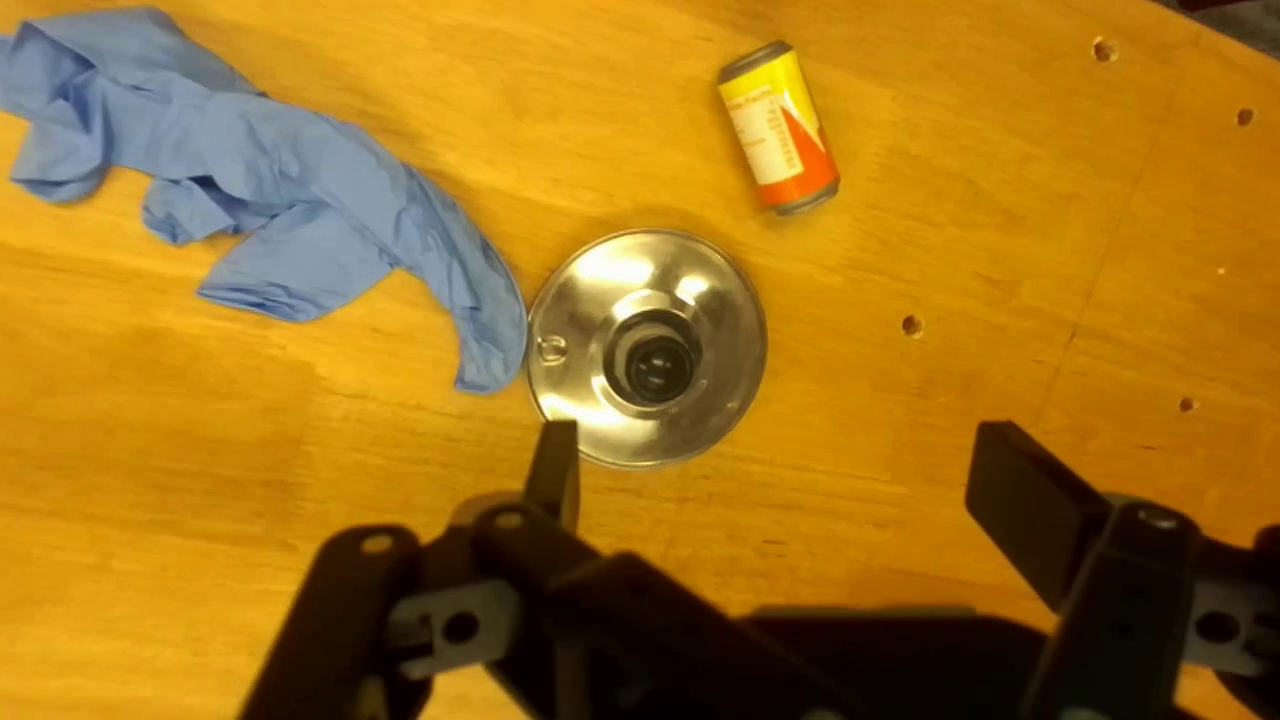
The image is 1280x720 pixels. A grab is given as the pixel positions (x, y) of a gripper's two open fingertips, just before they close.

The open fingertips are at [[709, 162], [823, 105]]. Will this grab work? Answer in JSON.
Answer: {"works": true}

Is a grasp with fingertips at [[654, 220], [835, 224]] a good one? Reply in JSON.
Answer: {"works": false, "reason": "slips"}

